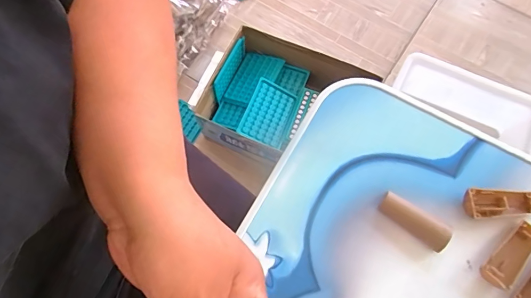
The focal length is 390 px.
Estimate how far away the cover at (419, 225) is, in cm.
26.9
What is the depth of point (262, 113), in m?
0.80
